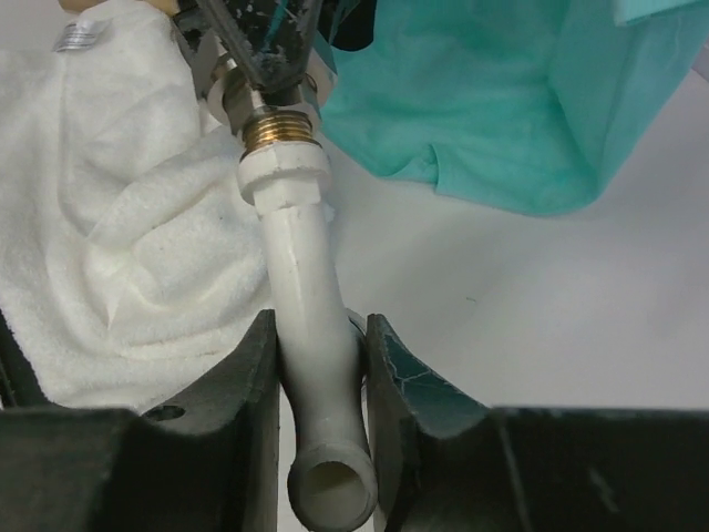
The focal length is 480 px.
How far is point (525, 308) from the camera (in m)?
0.398
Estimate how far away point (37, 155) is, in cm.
42.7
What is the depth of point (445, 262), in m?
0.413
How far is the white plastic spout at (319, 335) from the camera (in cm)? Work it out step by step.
Actual size ≈ 2.0 cm
Edge pixels: (280, 342), (356, 330)
Apparent size = √((356 - 280)² + (342 - 330)²) = 77 px
Depth = focal length · actual size / apparent size = 480 · 2.0 / 77 = 12.5 cm
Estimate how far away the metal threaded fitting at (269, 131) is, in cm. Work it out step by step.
Actual size ≈ 1.8 cm
Edge pixels: (242, 137), (310, 124)
Apparent size = √((310 - 242)² + (137 - 124)²) = 69 px
Depth = focal length · actual size / apparent size = 480 · 1.8 / 69 = 12.5 cm
